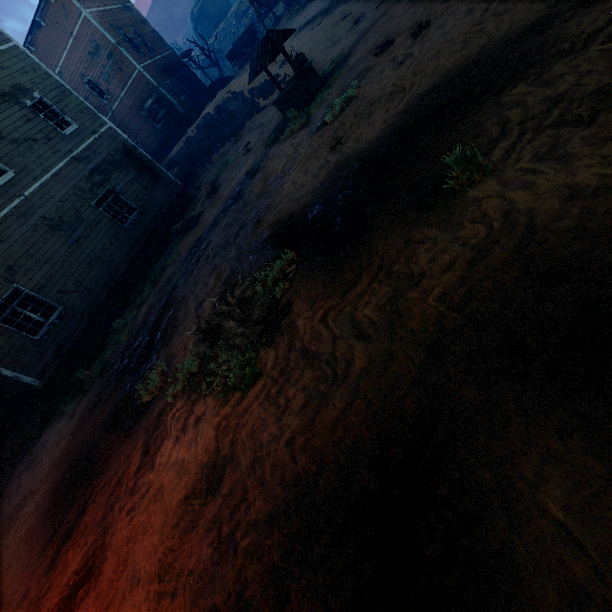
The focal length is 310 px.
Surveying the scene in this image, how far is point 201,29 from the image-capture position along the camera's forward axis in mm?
49375

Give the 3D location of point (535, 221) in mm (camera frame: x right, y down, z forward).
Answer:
(1864, -686, 2480)

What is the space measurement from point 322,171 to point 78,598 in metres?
7.64

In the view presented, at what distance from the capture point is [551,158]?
2.74 metres

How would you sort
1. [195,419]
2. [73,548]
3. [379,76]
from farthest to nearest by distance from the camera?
[379,76] → [73,548] → [195,419]

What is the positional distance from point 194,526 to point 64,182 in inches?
590

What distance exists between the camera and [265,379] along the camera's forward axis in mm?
3828

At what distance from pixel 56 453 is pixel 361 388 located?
9443mm

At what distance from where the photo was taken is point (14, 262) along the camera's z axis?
10734 millimetres

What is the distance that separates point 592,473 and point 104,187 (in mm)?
17474

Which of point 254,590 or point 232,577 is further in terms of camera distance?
point 232,577

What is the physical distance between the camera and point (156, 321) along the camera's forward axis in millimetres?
8781

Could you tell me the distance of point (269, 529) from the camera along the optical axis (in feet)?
8.64

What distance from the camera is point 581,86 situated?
2.94m

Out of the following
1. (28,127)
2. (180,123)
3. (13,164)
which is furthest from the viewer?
(180,123)

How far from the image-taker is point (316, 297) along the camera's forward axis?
3957 mm

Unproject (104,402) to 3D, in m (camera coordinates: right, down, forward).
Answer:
(-5.14, 2.46, 7.82)

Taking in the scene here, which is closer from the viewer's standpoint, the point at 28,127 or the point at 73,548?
the point at 73,548

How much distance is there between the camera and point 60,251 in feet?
39.0

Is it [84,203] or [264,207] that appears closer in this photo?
[264,207]

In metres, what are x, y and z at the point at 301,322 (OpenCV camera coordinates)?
(-0.05, 0.21, 3.87)

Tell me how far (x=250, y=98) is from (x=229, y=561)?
2223cm

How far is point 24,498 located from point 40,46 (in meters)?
30.8
